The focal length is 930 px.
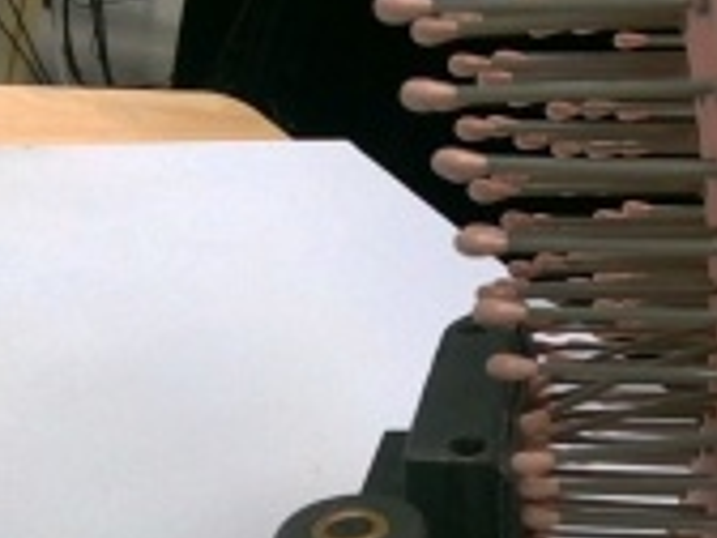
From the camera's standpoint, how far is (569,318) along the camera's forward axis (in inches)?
3.19

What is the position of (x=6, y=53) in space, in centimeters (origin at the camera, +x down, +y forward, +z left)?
(-34.5, 167.3, 55.2)

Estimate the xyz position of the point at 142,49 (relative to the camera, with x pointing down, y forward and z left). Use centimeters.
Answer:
(-44.0, 203.1, 41.7)

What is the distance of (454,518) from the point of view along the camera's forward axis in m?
0.080

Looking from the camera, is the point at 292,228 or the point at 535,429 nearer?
the point at 535,429

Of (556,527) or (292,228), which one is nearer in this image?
(556,527)

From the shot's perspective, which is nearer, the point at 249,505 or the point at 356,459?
the point at 249,505

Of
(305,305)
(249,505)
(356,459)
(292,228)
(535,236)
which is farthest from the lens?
(292,228)

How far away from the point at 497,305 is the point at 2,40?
1.717 m

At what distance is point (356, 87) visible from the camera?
151.9 cm

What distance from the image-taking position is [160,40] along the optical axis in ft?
6.841

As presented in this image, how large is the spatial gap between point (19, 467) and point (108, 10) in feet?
5.878

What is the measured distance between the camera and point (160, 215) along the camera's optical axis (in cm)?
44.5

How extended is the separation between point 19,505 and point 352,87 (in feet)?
4.238

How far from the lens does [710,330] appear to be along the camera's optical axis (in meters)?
0.077

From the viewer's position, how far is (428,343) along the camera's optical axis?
422 mm

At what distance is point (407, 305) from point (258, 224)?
0.271ft

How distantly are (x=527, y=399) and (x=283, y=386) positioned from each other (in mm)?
279

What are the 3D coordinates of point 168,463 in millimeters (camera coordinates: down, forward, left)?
(62, 311, 59)

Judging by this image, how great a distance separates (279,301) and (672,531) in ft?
1.103

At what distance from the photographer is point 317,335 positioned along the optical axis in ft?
1.316

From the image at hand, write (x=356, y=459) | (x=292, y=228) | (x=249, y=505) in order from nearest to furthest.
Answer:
1. (x=249, y=505)
2. (x=356, y=459)
3. (x=292, y=228)

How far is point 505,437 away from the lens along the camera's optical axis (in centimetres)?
8.3
